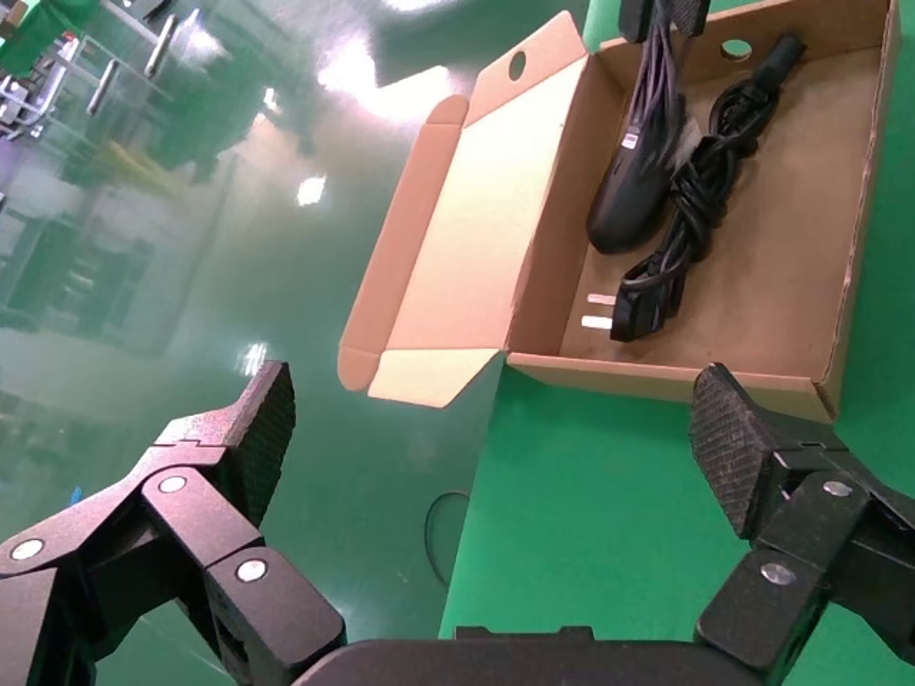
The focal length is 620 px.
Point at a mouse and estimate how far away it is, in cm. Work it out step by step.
Position in the image: (629, 205)
Edges: (616, 252), (671, 46)
Size in pixels = √((671 − 616)² + (252 − 46)²) = 213 px
True size ≈ 12.2 cm
Distance from the camera = focal length × true size ÷ size in pixels = 620 × 12.2 ÷ 213 = 35.5 cm
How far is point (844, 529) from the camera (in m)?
0.095
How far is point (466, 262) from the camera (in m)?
0.480
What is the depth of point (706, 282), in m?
0.375
